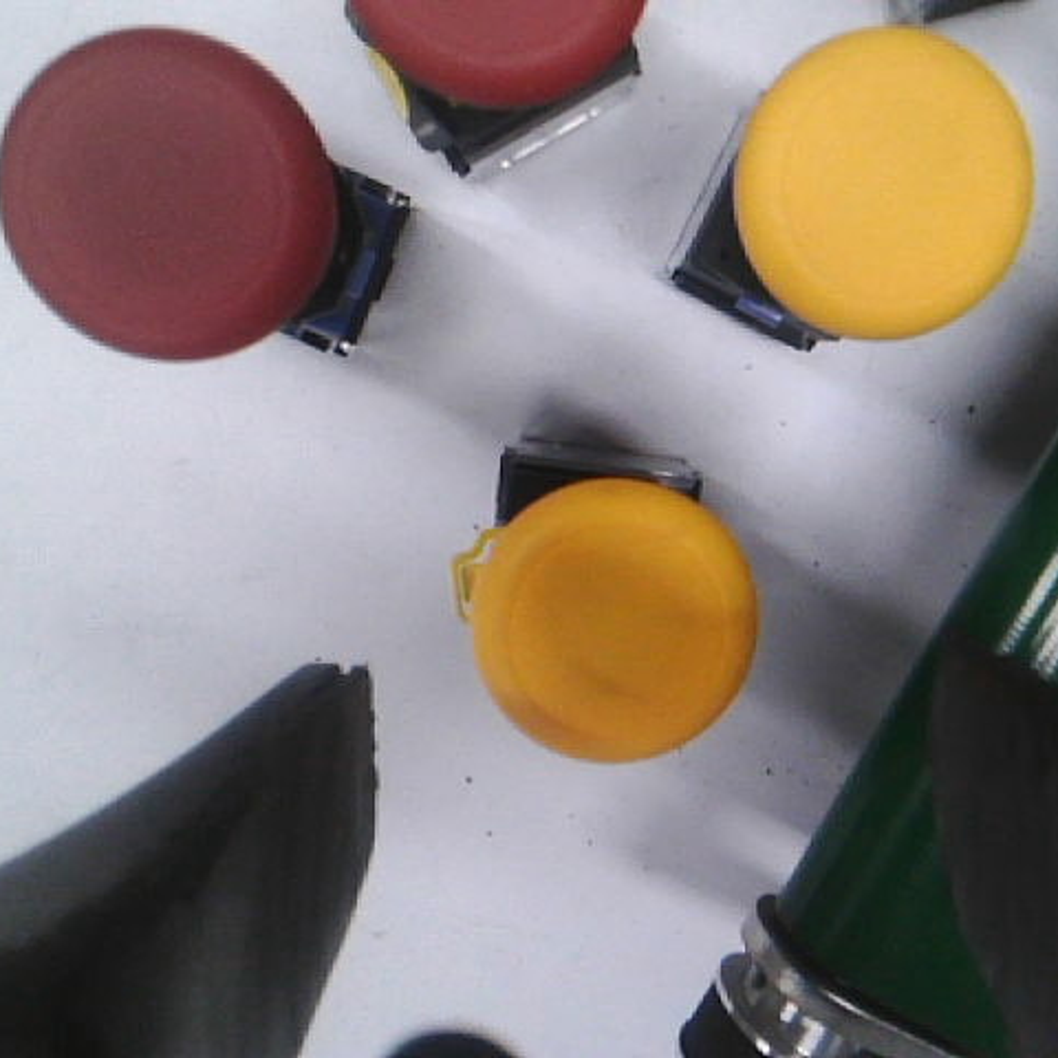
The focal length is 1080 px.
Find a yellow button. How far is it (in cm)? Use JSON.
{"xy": [882, 175], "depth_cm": 13.5}
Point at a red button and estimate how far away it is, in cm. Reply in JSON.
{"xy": [168, 192], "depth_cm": 12.6}
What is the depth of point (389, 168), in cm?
20.0
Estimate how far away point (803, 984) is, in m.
0.156
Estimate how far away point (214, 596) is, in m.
0.207
